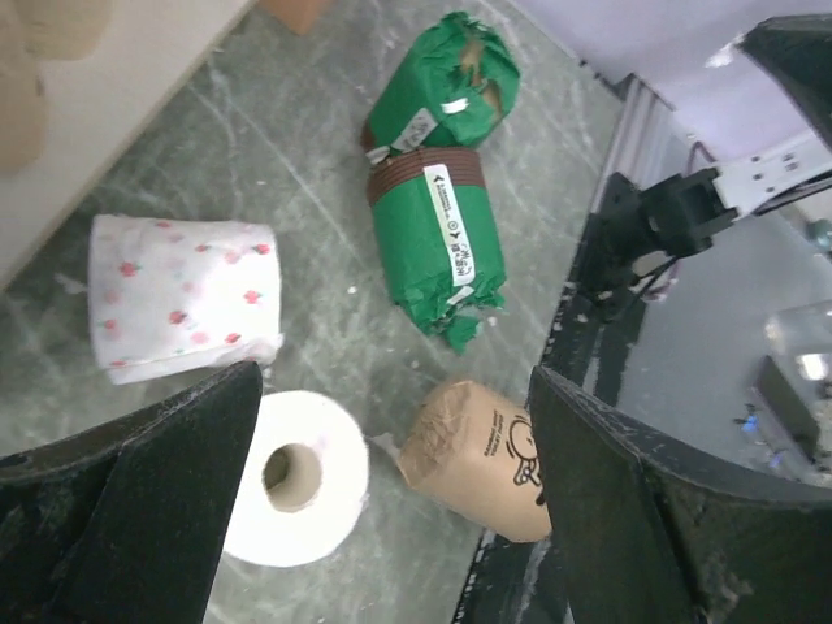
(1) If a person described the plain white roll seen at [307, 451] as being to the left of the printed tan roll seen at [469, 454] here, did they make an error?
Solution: No
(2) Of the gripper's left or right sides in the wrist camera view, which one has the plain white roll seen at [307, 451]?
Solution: Left
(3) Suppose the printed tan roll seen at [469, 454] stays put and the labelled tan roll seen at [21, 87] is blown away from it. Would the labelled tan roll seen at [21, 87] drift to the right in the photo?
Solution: No
